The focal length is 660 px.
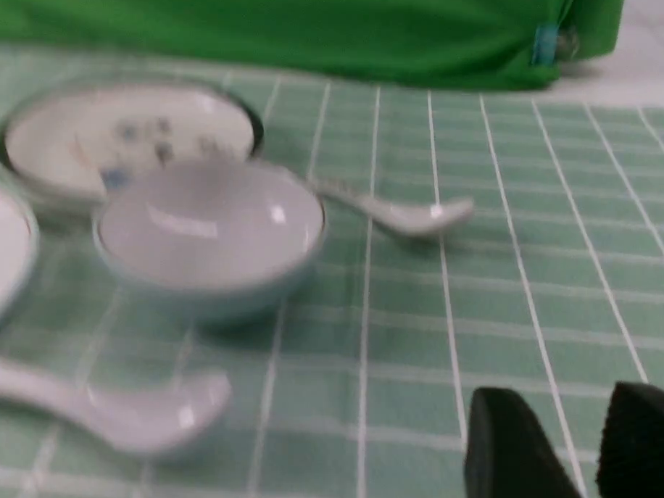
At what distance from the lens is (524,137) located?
57.2 cm

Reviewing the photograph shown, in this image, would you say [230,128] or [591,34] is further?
[591,34]

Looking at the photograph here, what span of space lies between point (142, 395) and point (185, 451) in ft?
0.151

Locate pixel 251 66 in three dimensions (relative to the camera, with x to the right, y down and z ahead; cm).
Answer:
(-8.0, -18.2, 65.8)

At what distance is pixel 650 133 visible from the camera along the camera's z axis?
1.934ft

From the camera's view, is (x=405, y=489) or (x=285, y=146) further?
(x=285, y=146)

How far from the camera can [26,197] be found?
46.1 centimetres

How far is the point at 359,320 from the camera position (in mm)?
375

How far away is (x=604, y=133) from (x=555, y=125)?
4.1 centimetres

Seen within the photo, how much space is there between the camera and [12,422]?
1.022 feet

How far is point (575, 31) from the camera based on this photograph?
0.645 meters

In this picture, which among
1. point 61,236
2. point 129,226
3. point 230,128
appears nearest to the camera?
point 129,226

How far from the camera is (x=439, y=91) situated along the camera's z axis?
2.103 feet

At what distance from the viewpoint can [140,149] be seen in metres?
0.508

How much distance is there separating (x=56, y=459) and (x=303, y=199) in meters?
0.192

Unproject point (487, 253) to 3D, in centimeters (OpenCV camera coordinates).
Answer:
(10.2, 0.3, 43.3)

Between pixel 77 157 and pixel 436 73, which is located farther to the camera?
pixel 436 73

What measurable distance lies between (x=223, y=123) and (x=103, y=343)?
0.781 feet

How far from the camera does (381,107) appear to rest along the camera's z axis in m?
0.603

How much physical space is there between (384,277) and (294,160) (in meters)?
0.155

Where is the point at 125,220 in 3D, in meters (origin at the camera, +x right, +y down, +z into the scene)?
(-0.121, -0.016, 0.383)

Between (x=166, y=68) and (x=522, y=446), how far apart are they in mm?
620

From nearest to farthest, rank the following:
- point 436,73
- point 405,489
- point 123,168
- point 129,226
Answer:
point 405,489 → point 129,226 → point 123,168 → point 436,73
